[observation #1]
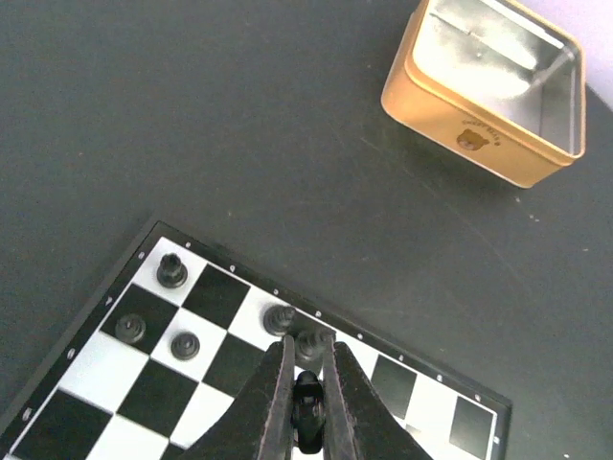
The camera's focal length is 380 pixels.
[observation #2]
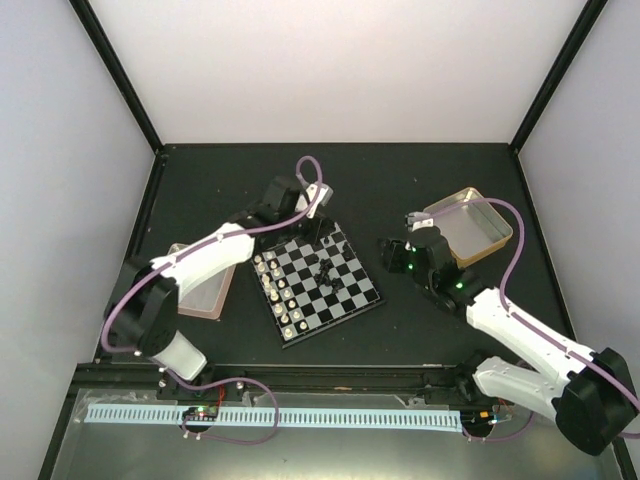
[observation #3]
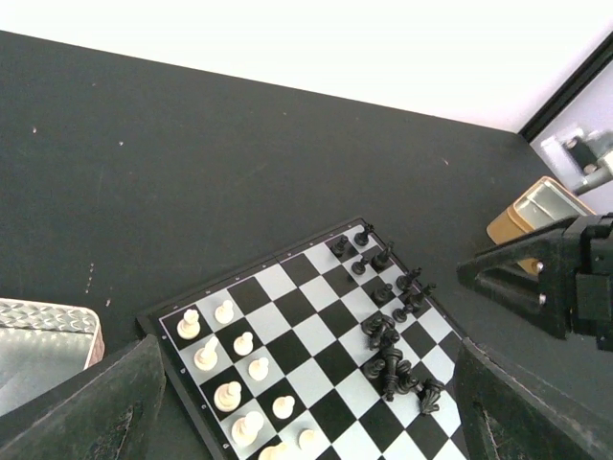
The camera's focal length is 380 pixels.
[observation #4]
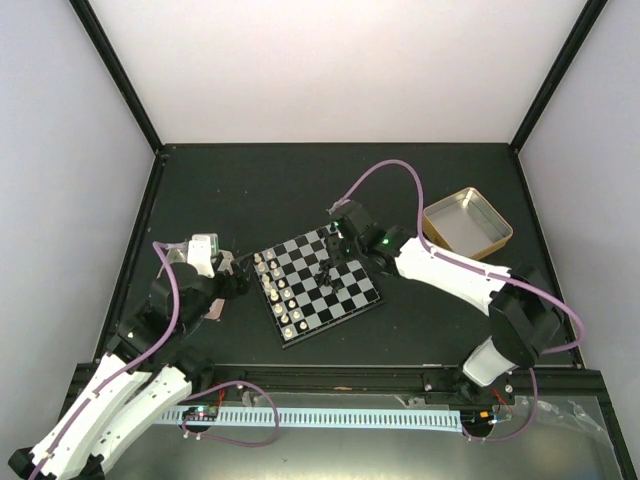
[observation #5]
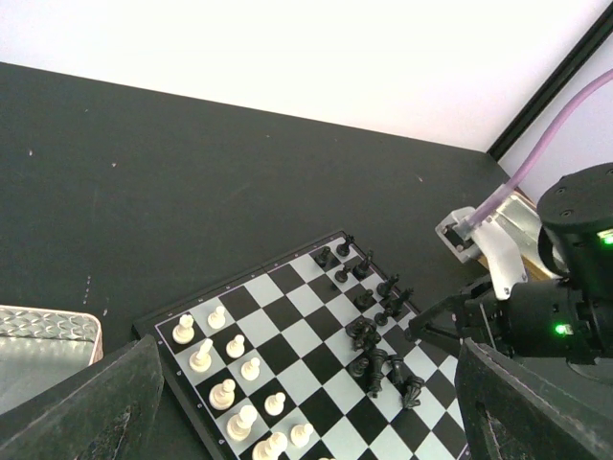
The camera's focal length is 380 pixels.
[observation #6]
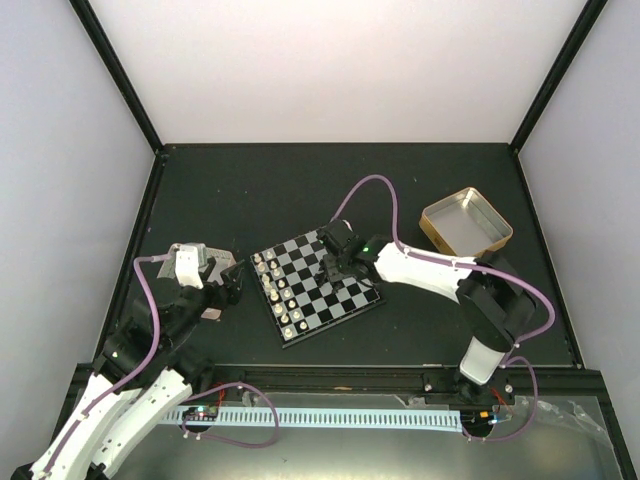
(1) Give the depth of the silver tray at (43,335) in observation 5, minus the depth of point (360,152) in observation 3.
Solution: -29.4 cm
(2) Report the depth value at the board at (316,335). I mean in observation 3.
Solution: 34.7 cm
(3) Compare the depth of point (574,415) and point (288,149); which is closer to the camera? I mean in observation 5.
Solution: Point (574,415)
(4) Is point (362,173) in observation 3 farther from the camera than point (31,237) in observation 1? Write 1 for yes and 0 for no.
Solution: 1
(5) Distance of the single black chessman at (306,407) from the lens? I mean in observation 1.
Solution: 8.3 cm
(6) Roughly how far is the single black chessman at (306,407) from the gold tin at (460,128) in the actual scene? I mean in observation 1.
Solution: 32.2 cm
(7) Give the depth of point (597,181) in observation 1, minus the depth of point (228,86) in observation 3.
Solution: -16.2 cm
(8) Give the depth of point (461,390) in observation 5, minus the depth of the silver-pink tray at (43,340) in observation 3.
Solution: -19.0 cm
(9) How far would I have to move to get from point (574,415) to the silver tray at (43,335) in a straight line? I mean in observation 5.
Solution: 35.0 cm
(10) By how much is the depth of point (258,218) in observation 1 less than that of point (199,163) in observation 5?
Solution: 24.0 cm
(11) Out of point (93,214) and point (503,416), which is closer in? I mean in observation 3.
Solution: Point (503,416)
